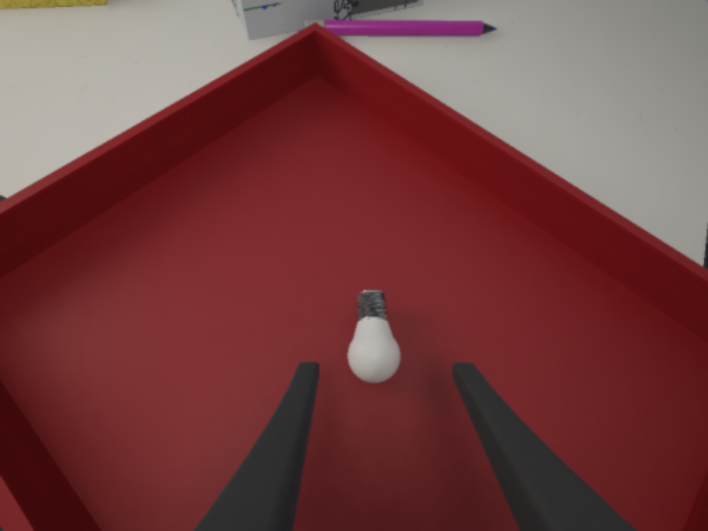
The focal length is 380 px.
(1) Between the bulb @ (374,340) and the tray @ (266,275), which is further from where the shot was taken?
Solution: The tray
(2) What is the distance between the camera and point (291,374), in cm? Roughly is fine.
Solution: 17 centimetres
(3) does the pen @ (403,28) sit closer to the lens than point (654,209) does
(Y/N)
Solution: N
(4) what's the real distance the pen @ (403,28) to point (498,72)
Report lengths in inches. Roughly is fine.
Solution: 3 inches
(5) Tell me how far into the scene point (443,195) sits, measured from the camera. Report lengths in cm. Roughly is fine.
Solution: 22 centimetres
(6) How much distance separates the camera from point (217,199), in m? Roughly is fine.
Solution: 0.21 metres
